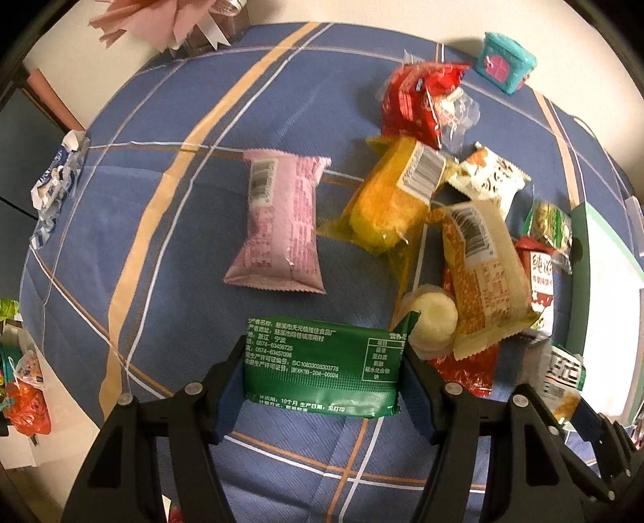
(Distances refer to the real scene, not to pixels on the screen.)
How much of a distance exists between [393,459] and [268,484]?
0.10m

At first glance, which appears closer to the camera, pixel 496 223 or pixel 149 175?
pixel 496 223

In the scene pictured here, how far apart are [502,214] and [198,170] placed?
26.9 cm

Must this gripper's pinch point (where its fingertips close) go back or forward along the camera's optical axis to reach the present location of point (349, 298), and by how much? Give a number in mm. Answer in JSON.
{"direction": "forward", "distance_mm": 33}

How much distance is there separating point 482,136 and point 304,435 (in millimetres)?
317

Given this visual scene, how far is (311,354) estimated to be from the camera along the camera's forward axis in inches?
3.73

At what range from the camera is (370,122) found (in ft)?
0.65

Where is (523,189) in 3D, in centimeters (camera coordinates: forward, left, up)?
(17.4, -20.1, 8.6)

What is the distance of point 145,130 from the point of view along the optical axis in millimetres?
226

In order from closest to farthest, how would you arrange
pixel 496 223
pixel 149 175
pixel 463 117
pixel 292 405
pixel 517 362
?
1. pixel 292 405
2. pixel 496 223
3. pixel 517 362
4. pixel 463 117
5. pixel 149 175

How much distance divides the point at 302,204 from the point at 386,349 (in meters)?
0.10

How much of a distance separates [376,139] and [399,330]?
145 mm

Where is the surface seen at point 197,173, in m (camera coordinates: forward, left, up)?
(0.196, 0.115, 0.095)

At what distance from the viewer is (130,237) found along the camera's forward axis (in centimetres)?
18.7

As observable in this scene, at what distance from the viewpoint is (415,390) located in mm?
79

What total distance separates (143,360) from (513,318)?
0.871ft

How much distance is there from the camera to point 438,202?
0.575 feet

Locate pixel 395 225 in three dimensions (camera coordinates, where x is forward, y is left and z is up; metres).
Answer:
(0.132, -0.042, 0.028)

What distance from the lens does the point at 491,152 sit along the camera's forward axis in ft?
0.54

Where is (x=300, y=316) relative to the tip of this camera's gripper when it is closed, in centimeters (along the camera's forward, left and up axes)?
(3.2, 1.3, 0.8)

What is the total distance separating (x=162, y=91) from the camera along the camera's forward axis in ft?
0.82

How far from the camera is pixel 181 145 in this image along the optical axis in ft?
0.68

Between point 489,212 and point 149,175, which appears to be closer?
point 489,212

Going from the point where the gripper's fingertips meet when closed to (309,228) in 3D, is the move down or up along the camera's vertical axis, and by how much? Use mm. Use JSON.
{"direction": "up", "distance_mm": 64}

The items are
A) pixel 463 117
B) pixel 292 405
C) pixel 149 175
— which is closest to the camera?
pixel 292 405

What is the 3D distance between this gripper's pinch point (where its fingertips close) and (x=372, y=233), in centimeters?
6.7

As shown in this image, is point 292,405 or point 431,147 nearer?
point 292,405
